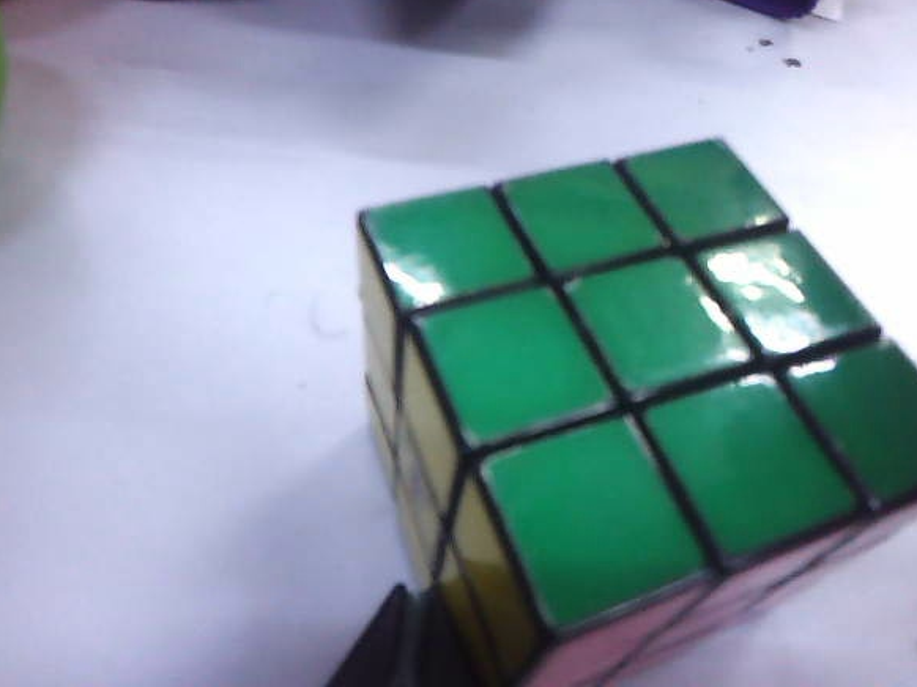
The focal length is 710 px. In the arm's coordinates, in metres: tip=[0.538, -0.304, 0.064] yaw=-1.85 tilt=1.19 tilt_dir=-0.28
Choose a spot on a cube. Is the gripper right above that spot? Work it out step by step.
Cube: at (645, 418)
Going straight down, the gripper lands at: (419, 643)
Error right in the picture ≈ 0.026 m
Error up in the picture ≈ 0.010 m
Picture right, in the arm's axes = (cos(yaw), sin(yaw)) = (cos(-1.85), sin(-1.85)) = (-0.276, -0.961)
Picture up, in the arm's axes = (-sin(yaw), cos(yaw)) = (0.961, -0.276)
Move = error right · picture right + error up · picture up = 0.026 · (-0.276, -0.961) + 0.010 · (0.961, -0.276) = (0.002, -0.028) m
Target = tip + move = (0.538, -0.304) + (0.002, -0.028) = (0.540, -0.332) m
Distance to move = √(0.002² + (-0.028)²) = 0.028 m
Lined up (within 0.02 m)? 0.028 ≥ 0.02, so no
